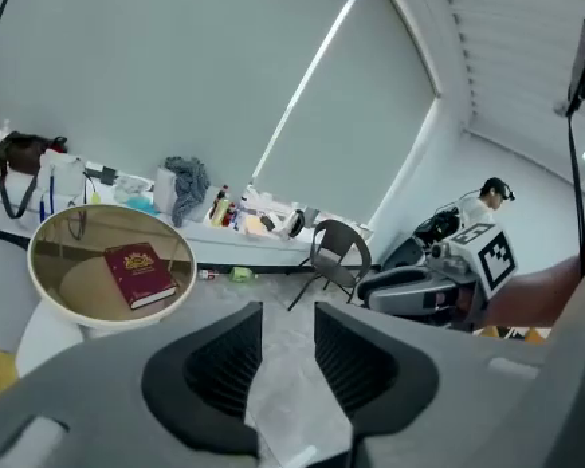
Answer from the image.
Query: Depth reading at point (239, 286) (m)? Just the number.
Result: 1.50
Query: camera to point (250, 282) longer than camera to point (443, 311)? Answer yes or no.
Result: yes
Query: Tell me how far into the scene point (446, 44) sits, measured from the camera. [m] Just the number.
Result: 1.26
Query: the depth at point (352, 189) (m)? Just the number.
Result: 1.98
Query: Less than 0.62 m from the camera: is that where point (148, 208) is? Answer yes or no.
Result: no
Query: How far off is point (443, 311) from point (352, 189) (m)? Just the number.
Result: 1.90
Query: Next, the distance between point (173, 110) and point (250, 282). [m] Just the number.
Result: 1.29
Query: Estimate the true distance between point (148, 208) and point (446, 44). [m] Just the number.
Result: 3.07
